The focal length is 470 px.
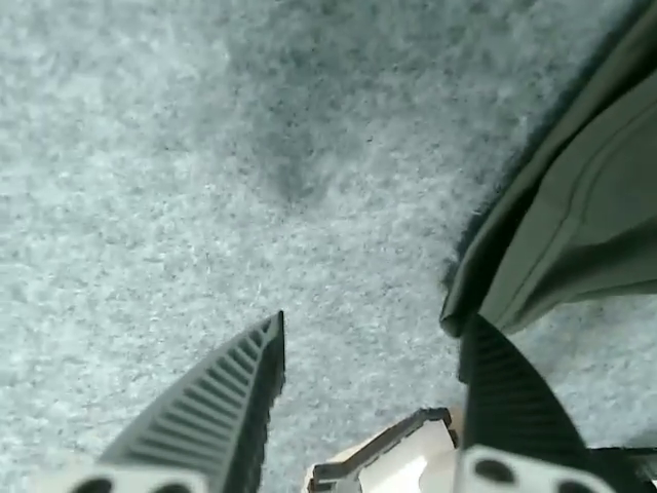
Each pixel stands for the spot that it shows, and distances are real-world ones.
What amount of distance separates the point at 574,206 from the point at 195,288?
142 millimetres

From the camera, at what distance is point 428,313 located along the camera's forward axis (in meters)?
0.202

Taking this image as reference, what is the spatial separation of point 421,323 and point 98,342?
5.18 inches

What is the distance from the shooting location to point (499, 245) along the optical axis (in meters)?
0.180

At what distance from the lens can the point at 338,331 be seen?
0.196 m

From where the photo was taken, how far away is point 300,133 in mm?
134

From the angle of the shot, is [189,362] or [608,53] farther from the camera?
[189,362]

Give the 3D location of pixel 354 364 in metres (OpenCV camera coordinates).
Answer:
(0.017, 0.056, 0.215)

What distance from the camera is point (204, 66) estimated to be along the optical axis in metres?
0.118

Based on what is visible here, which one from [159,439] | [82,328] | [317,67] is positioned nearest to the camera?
[159,439]

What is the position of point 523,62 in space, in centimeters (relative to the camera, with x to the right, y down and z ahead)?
(6.1, -5.3, 13.8)

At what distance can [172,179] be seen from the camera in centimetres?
13.5

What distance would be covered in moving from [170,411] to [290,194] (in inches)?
3.02

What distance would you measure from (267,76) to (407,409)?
0.202 metres

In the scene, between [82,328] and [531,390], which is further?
[82,328]

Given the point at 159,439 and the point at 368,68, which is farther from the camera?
the point at 368,68

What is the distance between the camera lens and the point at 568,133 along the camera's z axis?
0.512 feet

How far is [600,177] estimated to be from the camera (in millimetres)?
167

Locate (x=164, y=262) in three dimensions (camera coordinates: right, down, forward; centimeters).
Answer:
(-5.1, 0.6, 15.5)

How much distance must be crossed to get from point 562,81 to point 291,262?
104 millimetres

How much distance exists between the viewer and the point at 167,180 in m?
0.135

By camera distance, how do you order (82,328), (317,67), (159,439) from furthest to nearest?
(82,328), (317,67), (159,439)

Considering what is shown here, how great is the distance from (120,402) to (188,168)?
12.6 centimetres
